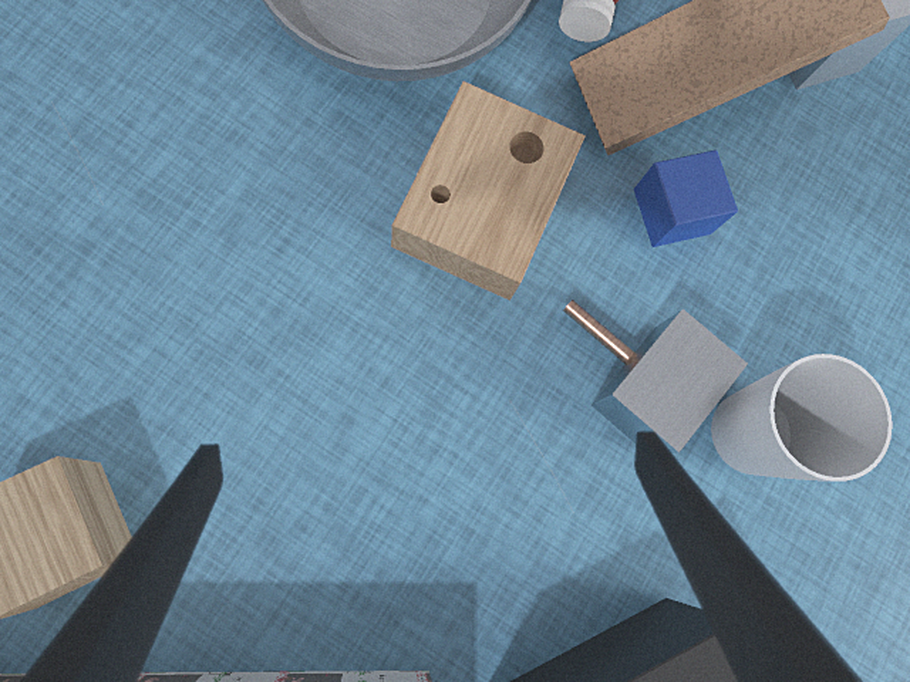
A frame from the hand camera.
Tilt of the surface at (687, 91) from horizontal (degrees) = 25
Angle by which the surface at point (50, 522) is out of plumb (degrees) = 90
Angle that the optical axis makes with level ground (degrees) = 77
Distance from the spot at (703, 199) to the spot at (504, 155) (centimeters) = 11.1
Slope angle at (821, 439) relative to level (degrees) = 85
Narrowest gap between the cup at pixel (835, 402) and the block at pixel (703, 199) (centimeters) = 9.0
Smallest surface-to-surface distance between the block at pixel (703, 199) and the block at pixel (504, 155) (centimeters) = 4.0
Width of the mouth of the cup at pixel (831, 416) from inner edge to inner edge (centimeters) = 5.5
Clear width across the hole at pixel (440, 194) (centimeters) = 1.1
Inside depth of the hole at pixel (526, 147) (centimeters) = 1.6
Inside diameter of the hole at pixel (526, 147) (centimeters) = 1.9
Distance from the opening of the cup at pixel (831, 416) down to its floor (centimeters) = 7.5
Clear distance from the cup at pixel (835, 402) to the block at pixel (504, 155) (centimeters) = 12.7
